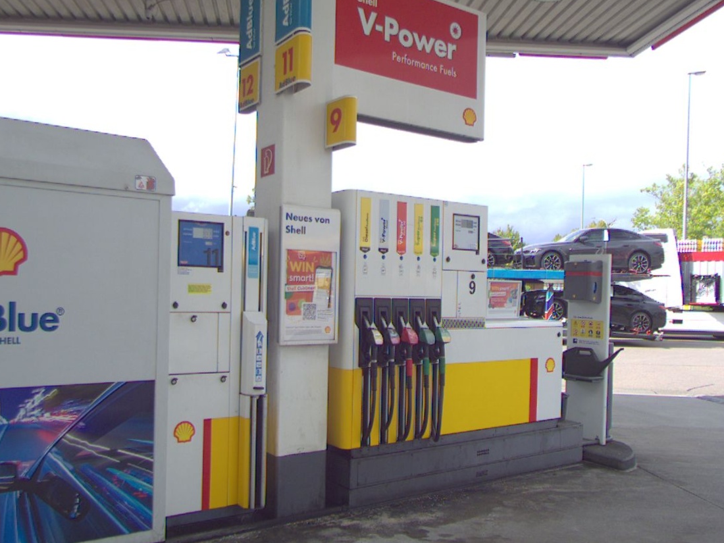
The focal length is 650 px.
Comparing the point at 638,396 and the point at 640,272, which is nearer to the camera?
the point at 638,396

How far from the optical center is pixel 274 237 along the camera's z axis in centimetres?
410

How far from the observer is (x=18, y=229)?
3.08 metres

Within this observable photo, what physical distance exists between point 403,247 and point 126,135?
210cm

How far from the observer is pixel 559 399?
21.3 feet

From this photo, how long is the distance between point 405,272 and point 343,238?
613 millimetres

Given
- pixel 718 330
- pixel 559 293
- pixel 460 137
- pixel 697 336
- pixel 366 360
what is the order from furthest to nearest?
pixel 718 330, pixel 697 336, pixel 559 293, pixel 460 137, pixel 366 360

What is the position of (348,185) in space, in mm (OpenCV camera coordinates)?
(-100, -561, 4455)

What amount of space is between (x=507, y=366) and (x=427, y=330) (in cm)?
97

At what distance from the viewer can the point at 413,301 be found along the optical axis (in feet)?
15.8

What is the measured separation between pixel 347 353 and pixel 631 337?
2025 centimetres

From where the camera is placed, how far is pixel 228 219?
3.94m

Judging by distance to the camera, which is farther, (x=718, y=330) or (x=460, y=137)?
(x=718, y=330)

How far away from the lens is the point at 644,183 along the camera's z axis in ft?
243

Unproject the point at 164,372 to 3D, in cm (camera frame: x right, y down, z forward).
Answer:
(-114, 56, 365)

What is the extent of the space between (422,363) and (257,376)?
1.29m

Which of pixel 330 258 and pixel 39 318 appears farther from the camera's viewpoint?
pixel 330 258

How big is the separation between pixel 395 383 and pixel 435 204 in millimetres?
1317

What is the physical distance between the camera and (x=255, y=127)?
4.35m

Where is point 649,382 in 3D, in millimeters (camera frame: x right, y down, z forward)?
(5099, 1901, 11940)

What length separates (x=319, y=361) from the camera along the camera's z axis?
4458 millimetres

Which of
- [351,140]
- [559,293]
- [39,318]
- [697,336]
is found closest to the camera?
[39,318]

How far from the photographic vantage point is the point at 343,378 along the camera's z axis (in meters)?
4.39
